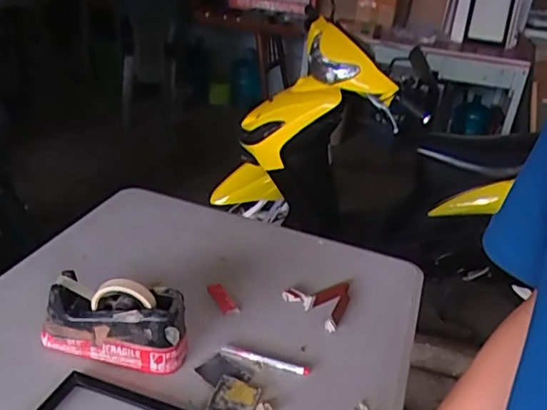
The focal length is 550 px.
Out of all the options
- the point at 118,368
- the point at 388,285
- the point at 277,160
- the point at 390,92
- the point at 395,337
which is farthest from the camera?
the point at 277,160

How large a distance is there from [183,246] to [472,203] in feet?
4.324

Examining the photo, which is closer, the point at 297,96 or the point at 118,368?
the point at 118,368

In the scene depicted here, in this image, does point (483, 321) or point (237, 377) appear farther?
point (483, 321)

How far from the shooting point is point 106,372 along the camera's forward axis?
80.0 centimetres

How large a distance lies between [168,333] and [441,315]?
5.327 ft

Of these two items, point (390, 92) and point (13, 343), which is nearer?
point (13, 343)

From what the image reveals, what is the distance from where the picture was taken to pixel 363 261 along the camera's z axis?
1.127 metres

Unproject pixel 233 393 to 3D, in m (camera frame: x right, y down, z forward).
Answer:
(-0.057, 0.265, 0.772)

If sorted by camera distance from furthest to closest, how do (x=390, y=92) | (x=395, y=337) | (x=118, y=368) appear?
(x=390, y=92), (x=395, y=337), (x=118, y=368)

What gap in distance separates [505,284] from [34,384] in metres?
1.872

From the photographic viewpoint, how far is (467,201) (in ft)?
6.615

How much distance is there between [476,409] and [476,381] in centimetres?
2.2

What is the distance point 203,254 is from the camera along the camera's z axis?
1063 mm

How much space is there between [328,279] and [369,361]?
0.219 m

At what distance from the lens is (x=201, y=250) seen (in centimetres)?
107.3

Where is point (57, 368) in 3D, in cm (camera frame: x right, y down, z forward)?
(-32.1, 24.4, 81.6)

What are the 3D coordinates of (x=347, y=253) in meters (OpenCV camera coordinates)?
(0.153, 0.102, 1.138)

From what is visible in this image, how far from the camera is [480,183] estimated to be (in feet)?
6.861

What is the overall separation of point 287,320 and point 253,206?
4.185ft

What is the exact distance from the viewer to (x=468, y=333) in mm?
2163

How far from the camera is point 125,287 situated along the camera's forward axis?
30.37 inches

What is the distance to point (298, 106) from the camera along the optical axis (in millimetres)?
1885
